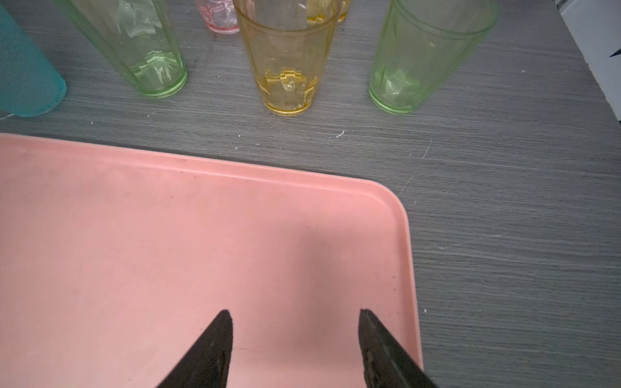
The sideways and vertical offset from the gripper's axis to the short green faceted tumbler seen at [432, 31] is 10.0 centimetres right and 11.6 centimetres up.
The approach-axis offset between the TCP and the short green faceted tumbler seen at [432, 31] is 12.9 centimetres.
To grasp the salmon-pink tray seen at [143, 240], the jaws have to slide left.
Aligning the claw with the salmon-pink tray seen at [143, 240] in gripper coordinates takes 12.8 centimetres left and 2.6 centimetres down.
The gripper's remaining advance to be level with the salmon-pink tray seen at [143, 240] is 8.6 centimetres.
